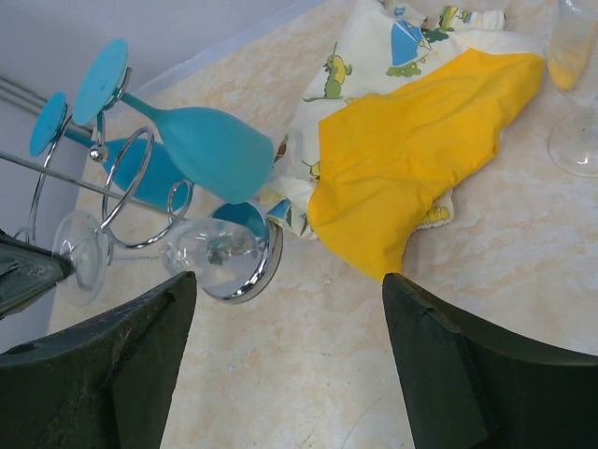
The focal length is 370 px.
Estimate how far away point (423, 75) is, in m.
0.387
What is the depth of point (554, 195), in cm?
32.1
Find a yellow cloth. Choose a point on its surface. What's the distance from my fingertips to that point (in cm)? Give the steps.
Where the fingertips would meet: at (289, 277), depth ~ 14.9 cm
Yellow cloth: at (397, 149), depth ~ 38.3 cm
Ahead = object depth - fingertip depth = 38.3 - 14.9 = 23.4 cm
Right of the fingertips ~ 10.7 cm
Down from the fingertips ~ -10.2 cm
Total distance = sqrt(ahead**2 + right**2 + down**2) = sqrt(23.4**2 + 10.7**2 + (-10.2)**2) = 27.7 cm
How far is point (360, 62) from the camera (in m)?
0.421
